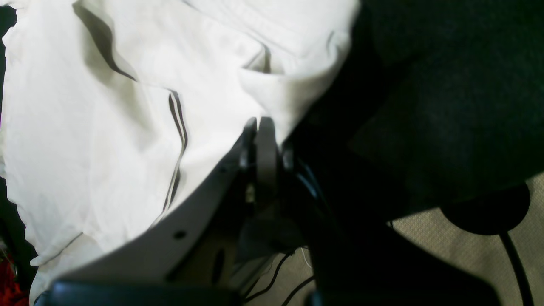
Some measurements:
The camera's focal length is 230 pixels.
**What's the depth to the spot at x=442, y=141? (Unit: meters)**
0.096 m

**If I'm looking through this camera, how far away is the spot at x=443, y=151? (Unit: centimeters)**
9.7 cm

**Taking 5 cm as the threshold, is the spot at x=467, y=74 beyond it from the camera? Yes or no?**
yes

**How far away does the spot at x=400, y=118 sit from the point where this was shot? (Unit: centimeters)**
10.2 cm

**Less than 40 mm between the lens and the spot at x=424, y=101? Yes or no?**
no

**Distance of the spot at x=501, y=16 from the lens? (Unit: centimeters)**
7.8 cm

